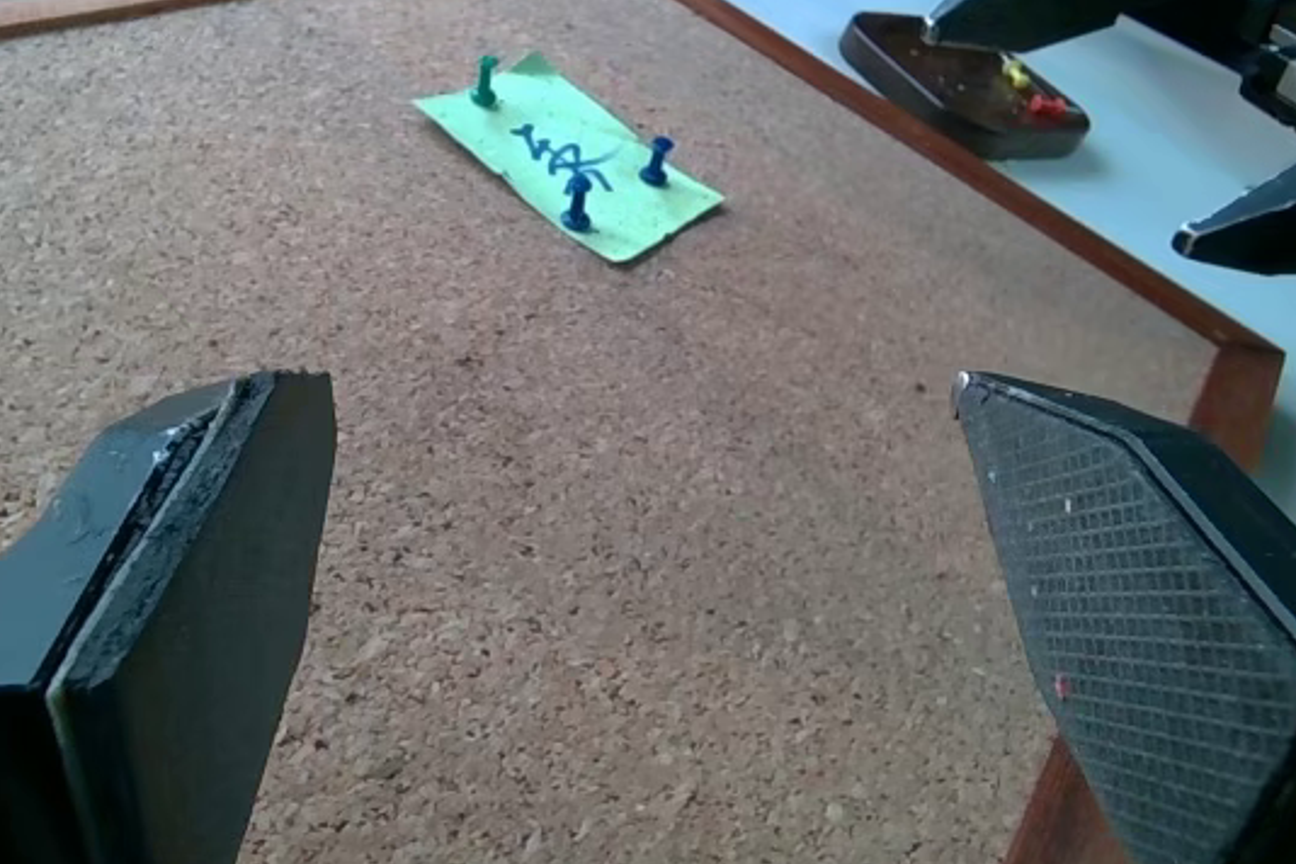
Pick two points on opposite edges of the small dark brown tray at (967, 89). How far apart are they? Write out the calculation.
Physical size ≈ 10.3 cm
Edges: (853, 20), (1071, 151)
Size in the image = √((1071 - 853)² + (151 - 20)²) = 254 px
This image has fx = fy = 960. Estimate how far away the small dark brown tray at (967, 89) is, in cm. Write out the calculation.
Depth = focal length · physical size / size in the image = 960 · 10.3 / 254 = 38.9 cm
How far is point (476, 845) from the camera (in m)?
0.126
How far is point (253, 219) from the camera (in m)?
0.206
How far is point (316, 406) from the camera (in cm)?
10.1
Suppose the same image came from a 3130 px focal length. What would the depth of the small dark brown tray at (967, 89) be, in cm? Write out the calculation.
Depth = focal length · physical size / size in the image = 3130 · 10.3 / 254 = 126.9 cm
